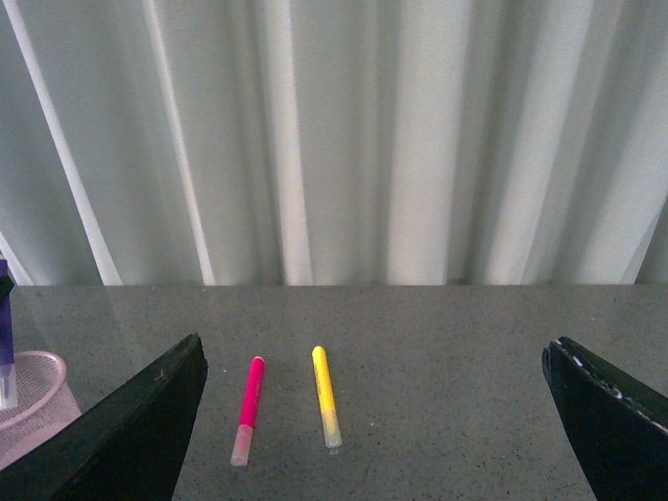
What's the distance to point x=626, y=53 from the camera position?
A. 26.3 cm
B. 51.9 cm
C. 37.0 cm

B. 51.9 cm

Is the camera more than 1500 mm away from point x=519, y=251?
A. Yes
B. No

B. No

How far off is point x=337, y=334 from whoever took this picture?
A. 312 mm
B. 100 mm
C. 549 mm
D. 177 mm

C. 549 mm

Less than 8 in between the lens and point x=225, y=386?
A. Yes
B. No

B. No

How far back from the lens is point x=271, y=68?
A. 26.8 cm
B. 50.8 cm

B. 50.8 cm

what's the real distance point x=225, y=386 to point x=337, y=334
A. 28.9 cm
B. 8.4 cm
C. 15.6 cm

C. 15.6 cm

